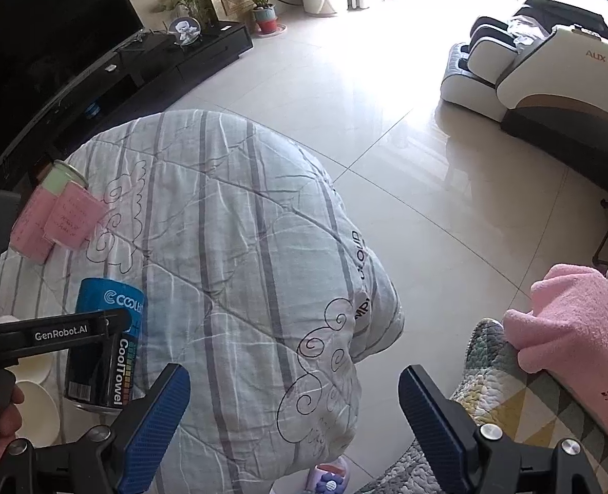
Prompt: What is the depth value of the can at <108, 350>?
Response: 20.9 cm

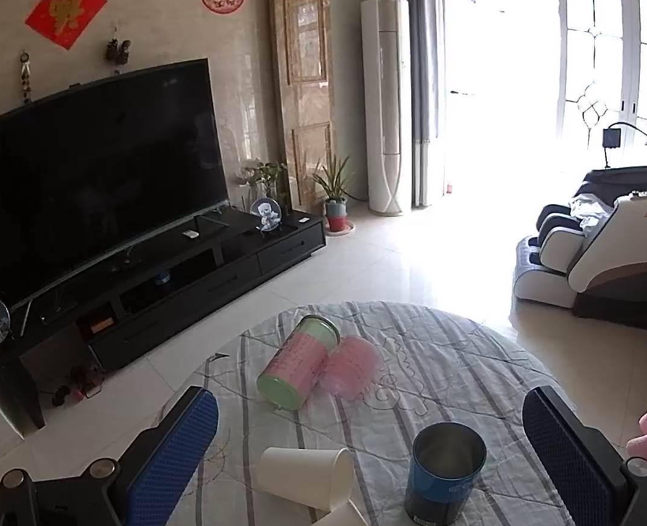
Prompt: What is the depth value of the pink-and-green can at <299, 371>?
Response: 46.1 cm

